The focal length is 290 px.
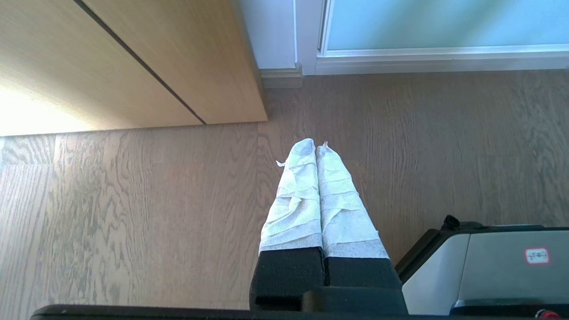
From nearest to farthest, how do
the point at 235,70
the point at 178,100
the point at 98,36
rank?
1. the point at 98,36
2. the point at 235,70
3. the point at 178,100

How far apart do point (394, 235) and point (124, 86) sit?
0.660m

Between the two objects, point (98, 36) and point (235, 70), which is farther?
point (235, 70)

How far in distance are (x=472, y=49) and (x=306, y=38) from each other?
420 millimetres

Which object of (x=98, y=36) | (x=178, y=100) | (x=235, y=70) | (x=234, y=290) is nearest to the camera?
(x=98, y=36)

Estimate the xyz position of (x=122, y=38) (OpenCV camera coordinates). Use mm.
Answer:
(-214, -164, 377)

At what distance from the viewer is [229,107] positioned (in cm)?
63.8

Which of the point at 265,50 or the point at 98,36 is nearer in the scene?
the point at 98,36

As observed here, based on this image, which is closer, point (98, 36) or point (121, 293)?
point (98, 36)

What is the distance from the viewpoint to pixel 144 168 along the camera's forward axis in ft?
2.428

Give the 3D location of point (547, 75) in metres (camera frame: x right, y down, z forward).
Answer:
(0.693, -0.233, 0.762)

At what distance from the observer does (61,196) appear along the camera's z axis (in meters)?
0.738

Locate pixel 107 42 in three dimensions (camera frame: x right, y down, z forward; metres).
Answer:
(-0.237, -0.161, 0.384)

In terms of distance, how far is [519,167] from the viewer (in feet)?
2.376

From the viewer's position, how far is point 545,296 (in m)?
0.438

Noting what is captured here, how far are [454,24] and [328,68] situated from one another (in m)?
0.289

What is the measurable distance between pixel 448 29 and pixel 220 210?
26.02 inches

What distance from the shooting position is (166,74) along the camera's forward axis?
1.565ft

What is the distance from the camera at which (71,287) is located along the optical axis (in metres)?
0.696

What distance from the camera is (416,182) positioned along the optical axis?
726 millimetres

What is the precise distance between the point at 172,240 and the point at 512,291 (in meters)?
0.679

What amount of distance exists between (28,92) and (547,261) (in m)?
0.906

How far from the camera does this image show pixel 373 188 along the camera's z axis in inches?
28.62
